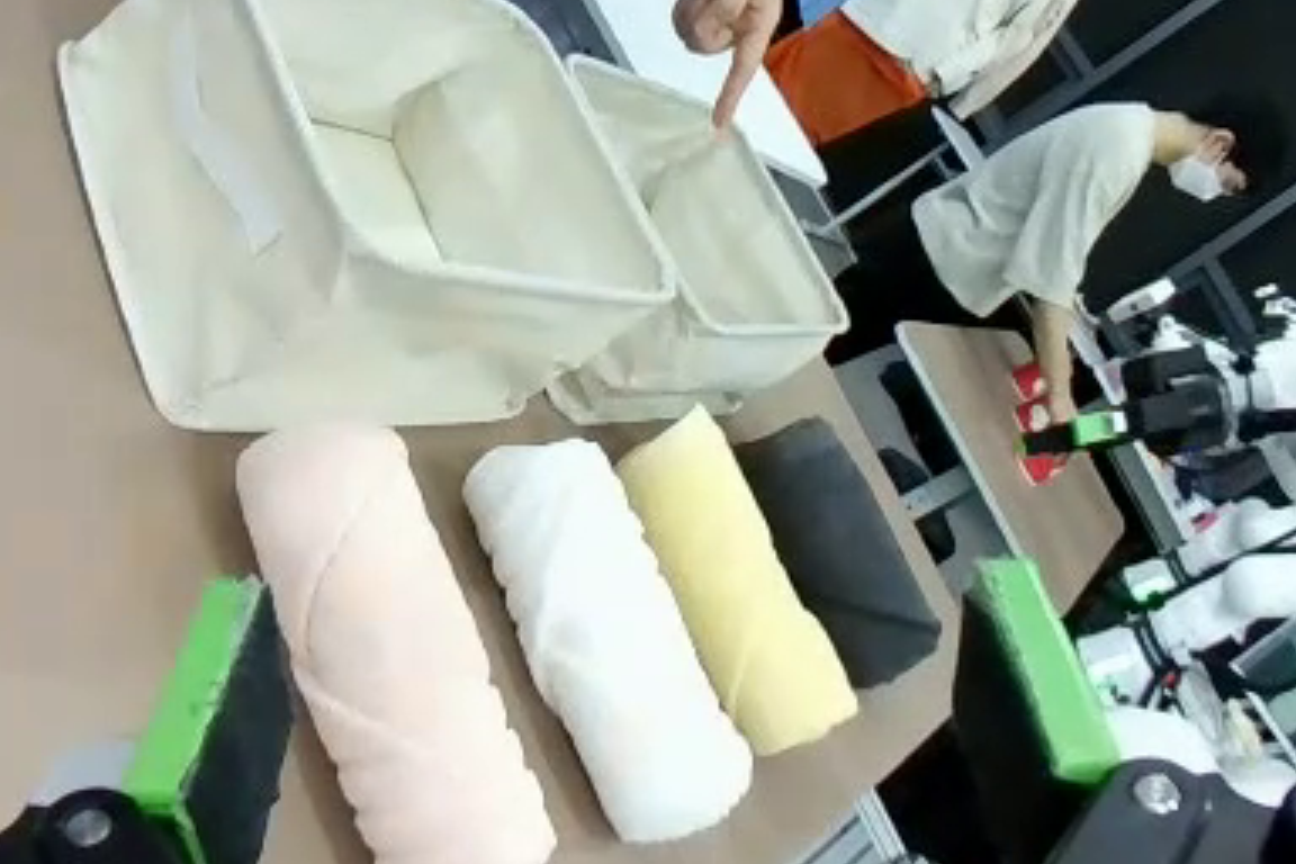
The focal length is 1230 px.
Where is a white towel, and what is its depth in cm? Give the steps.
Position in the image: (602, 632)
Edge pixels: (512, 445), (698, 831)
Size in the image = √((698 - 512)² + (831 - 445)²) = 428 px
Real size ≈ 21.5 cm
Depth = focal length × real size / size in the image = 1230 × 21.5 / 428 = 61.8 cm
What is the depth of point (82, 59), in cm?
56.0
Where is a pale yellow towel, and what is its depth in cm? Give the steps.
Position in the image: (767, 656)
Edge pixels: (655, 439), (811, 741)
Size in the image = √((811 - 655)² + (741 - 439)²) = 340 px
Real size ≈ 20.8 cm
Depth = focal length × real size / size in the image = 1230 × 20.8 / 340 = 75.2 cm
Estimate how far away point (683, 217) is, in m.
1.03
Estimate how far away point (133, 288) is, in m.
0.52
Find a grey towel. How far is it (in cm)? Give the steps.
Position in the image: (845, 561)
Edge pixels: (780, 432), (901, 674)
Size in the image = √((901 - 780)² + (674 - 432)²) = 271 px
Real size ≈ 20.4 cm
Depth = focal length × real size / size in the image = 1230 × 20.4 / 271 = 92.6 cm
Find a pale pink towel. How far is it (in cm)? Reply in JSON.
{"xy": [393, 680], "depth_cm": 45.0}
